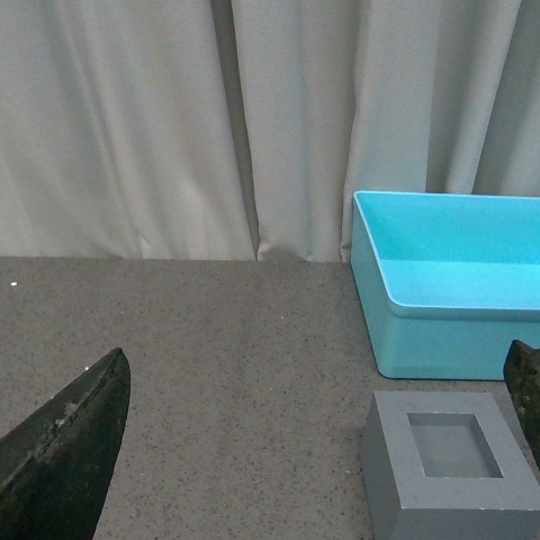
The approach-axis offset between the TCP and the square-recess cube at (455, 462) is 0.123 meters.
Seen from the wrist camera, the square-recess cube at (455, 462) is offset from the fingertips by 0.118 meters right.
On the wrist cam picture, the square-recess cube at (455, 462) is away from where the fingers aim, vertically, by 0.197 meters down.
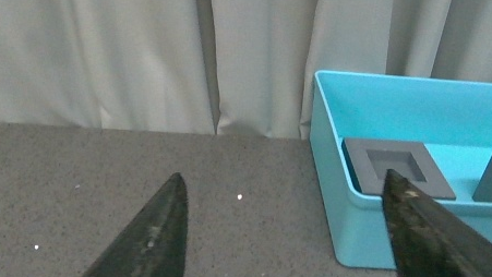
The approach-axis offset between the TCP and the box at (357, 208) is 0.203 meters.
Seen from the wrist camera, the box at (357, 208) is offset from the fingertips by 0.095 meters right.
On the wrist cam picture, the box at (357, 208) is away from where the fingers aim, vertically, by 0.199 meters down.
